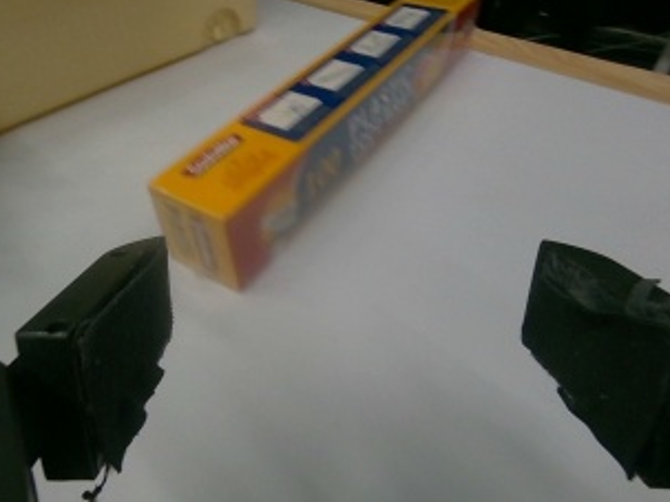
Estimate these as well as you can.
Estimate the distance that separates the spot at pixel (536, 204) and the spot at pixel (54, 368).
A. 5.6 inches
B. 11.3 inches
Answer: B
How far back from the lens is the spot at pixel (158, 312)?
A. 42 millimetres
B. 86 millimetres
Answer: B
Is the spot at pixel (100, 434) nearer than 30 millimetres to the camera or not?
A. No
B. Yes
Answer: A
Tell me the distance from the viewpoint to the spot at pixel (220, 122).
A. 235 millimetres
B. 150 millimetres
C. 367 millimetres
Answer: C
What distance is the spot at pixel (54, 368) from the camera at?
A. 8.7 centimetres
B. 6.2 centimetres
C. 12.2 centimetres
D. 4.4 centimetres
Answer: B
